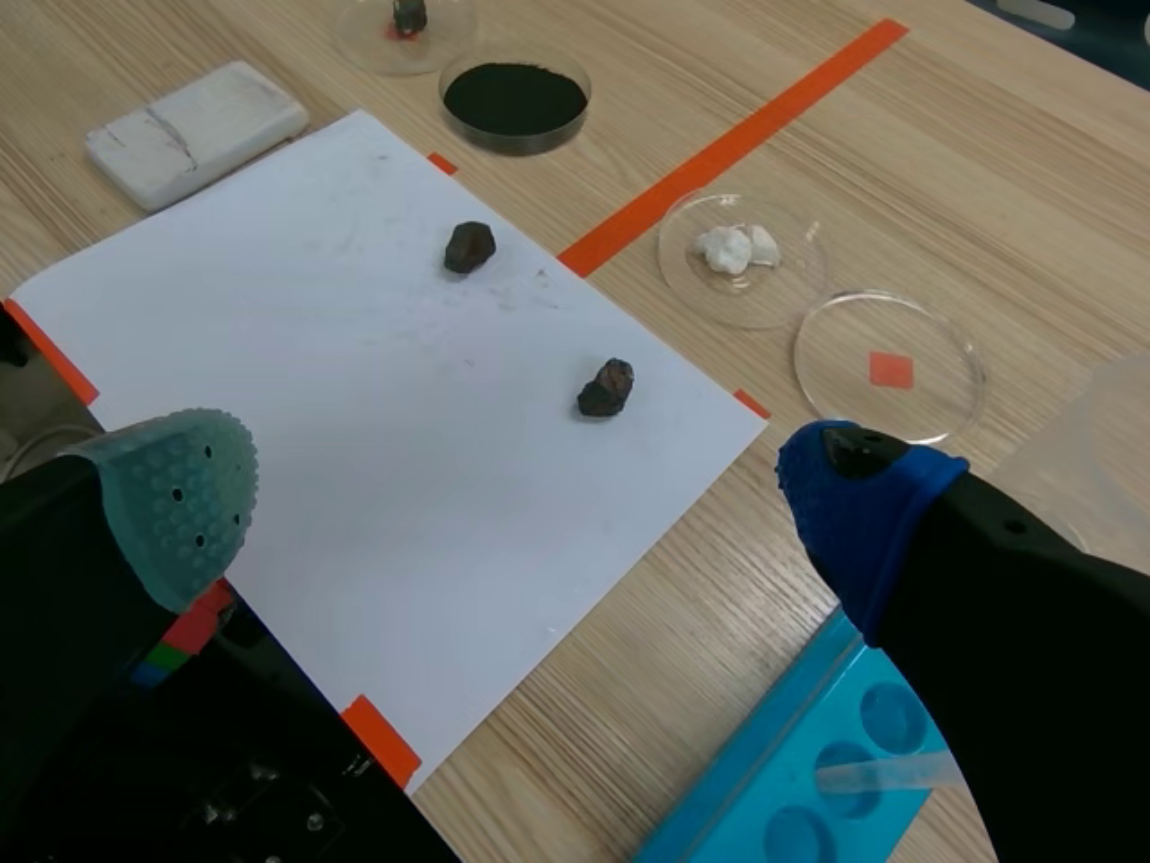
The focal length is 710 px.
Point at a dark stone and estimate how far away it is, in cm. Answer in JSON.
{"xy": [604, 396], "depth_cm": 31.1}
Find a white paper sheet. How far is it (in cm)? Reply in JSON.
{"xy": [444, 516], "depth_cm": 29.7}
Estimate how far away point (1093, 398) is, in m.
0.343
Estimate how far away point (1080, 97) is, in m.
0.460
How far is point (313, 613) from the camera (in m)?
0.275
